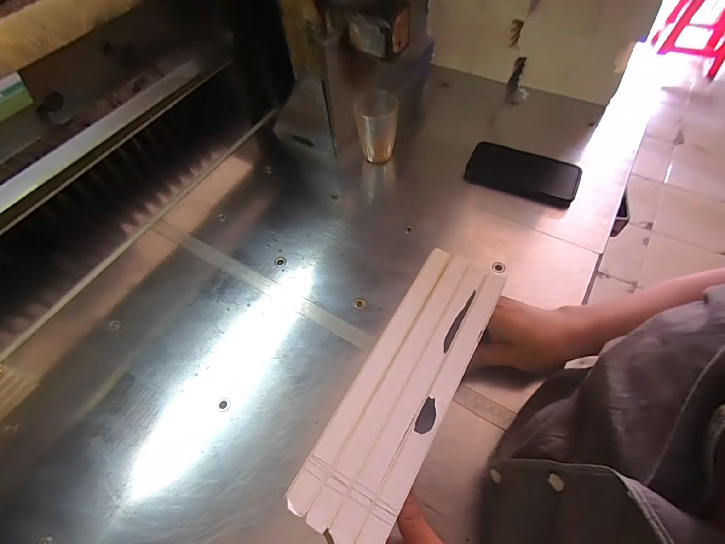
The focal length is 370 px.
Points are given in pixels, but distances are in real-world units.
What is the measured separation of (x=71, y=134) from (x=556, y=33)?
2.307 feet

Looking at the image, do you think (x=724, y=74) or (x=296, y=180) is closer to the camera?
(x=296, y=180)

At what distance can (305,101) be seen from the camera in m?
0.574

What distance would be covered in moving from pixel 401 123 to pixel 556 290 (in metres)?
0.491

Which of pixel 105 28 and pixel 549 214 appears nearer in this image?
pixel 105 28

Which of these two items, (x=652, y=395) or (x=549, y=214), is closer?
(x=652, y=395)

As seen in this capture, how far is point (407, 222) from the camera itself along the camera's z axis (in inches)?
21.48

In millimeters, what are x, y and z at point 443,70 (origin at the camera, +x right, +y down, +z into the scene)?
(161, -403, 734)

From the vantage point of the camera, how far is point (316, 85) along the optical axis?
53.8 centimetres

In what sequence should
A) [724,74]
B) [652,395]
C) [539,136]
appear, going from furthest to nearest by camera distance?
[724,74]
[539,136]
[652,395]

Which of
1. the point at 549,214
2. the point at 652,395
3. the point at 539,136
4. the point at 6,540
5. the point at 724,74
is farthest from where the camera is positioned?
the point at 724,74

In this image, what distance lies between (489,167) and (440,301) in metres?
0.352

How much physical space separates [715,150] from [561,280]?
1.521m

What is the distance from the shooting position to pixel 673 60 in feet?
4.968

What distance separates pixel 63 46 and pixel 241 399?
15.50 inches

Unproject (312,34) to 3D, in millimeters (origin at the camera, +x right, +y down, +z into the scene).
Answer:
(-73, -347, 537)

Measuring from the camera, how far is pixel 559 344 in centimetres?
37.0

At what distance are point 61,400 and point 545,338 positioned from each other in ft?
1.815

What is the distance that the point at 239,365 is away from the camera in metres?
0.451

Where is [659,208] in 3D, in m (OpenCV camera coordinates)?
(1.110, -0.236, 1.373)

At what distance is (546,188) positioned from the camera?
0.542 m

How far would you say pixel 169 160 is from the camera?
2.370 feet

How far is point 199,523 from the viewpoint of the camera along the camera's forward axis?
36.7 centimetres
